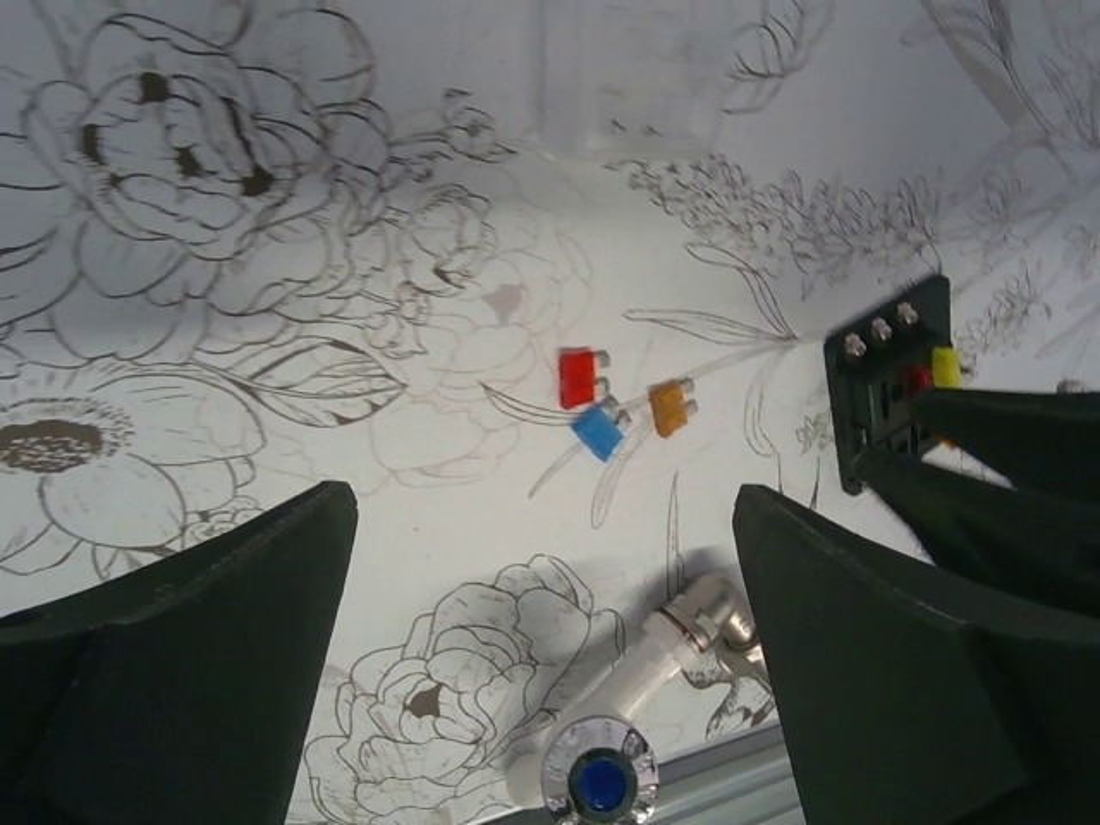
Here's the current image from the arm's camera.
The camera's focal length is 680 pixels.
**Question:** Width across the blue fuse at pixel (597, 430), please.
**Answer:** 1.8 cm

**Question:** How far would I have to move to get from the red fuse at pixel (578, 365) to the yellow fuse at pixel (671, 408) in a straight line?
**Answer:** 4.5 cm

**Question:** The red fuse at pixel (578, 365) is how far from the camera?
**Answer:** 23.0 cm

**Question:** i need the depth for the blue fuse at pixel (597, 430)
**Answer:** 24.2 cm

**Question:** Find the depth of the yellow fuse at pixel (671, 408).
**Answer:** 25.3 cm

